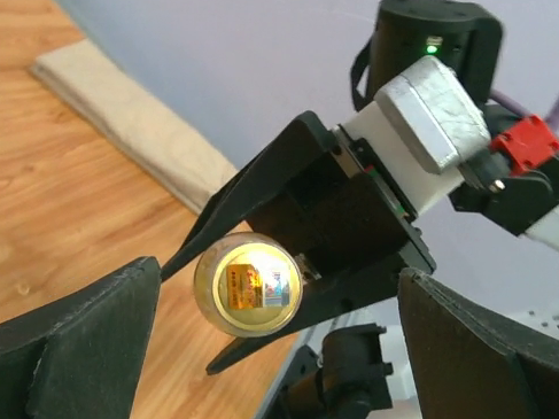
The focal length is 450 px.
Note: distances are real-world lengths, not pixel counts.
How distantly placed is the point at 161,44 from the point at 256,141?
0.24 m

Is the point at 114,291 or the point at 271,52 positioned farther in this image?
the point at 271,52

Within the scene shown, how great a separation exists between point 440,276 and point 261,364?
1.180 feet

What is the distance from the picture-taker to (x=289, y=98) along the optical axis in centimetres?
73.6

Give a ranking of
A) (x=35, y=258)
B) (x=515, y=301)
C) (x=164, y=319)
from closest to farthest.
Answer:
(x=35, y=258) → (x=164, y=319) → (x=515, y=301)

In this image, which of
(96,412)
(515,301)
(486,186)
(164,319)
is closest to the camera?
(96,412)

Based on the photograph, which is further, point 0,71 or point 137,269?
point 0,71

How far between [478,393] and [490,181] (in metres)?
0.11

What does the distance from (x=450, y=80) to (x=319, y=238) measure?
10.9cm

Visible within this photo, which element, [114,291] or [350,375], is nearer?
[114,291]

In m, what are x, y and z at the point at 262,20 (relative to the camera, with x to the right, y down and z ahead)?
(-0.027, -0.298, 0.710)

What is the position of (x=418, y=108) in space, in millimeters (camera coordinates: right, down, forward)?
(54, -40, 176)

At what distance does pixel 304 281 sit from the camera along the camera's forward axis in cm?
28.7

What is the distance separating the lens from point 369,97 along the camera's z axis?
278mm

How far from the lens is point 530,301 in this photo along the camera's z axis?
2.318ft

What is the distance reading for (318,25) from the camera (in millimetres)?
683

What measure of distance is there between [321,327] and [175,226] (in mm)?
272

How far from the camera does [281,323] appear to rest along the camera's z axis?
188 mm

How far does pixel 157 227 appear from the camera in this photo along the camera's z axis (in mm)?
570

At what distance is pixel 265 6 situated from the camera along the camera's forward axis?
70.1 cm

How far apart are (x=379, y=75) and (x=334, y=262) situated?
112 millimetres

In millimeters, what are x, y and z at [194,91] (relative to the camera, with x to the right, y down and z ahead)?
(-149, -207, 789)

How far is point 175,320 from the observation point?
499mm
